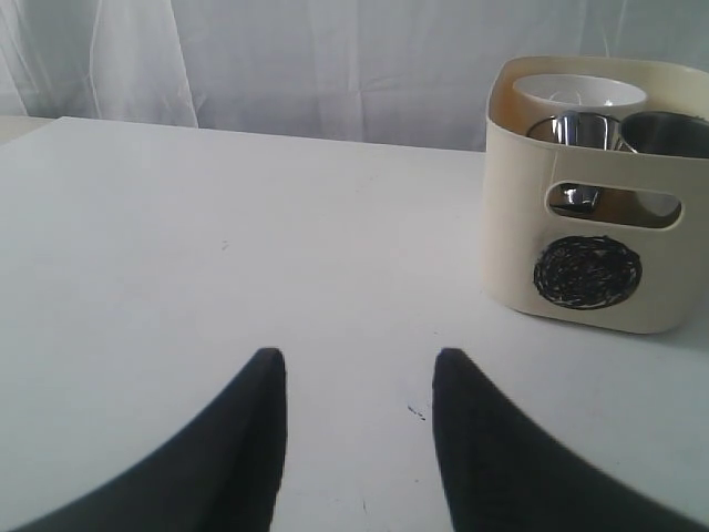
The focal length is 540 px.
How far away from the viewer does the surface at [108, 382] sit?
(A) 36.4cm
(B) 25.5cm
(A) 36.4cm
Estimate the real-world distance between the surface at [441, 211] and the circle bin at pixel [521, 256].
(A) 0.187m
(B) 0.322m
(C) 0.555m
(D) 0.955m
(A) 0.187m
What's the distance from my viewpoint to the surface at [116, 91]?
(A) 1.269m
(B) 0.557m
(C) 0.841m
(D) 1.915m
(C) 0.841m
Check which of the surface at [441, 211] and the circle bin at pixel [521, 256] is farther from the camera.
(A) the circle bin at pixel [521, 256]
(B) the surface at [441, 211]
(B) the surface at [441, 211]
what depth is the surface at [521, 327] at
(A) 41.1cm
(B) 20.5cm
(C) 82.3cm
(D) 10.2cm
(A) 41.1cm
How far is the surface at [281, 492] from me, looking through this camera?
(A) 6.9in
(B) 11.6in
(B) 11.6in
